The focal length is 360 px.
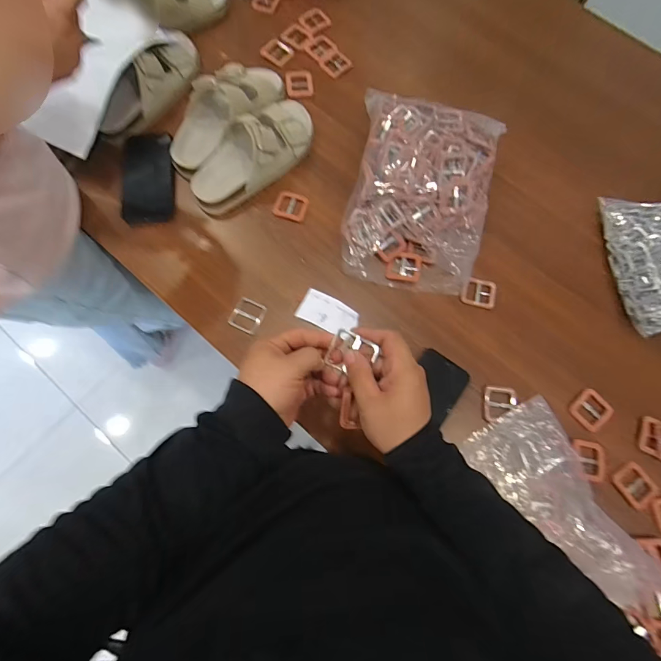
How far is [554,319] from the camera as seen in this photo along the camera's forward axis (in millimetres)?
564

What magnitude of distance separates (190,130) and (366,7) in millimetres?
450

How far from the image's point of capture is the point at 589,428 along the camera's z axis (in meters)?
0.52

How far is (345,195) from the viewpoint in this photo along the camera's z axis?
0.60 m

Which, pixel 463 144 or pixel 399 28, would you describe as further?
pixel 399 28

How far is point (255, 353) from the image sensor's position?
1.105ft

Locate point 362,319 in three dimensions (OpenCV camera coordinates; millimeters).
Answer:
(49, -17, 553)

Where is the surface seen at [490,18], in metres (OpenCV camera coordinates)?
(0.311, -0.607, 0.701)

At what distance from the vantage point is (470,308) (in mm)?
557

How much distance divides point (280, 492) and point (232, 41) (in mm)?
798

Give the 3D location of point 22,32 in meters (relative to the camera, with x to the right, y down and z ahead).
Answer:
(-0.403, -0.390, 0.468)

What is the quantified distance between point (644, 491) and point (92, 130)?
95.0 cm

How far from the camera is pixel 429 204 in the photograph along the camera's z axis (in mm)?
553

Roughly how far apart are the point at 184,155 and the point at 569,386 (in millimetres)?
700

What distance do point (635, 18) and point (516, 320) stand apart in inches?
36.58

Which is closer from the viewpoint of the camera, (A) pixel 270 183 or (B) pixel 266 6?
(A) pixel 270 183

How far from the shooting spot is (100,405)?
117.5 cm

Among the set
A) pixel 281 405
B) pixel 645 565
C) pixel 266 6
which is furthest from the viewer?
pixel 266 6

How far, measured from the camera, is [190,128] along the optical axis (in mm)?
600

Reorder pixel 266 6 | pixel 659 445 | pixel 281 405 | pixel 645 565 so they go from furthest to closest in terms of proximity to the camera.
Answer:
pixel 266 6, pixel 659 445, pixel 645 565, pixel 281 405

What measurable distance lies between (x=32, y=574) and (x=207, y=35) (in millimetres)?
839

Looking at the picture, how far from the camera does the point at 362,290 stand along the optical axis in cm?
56.1
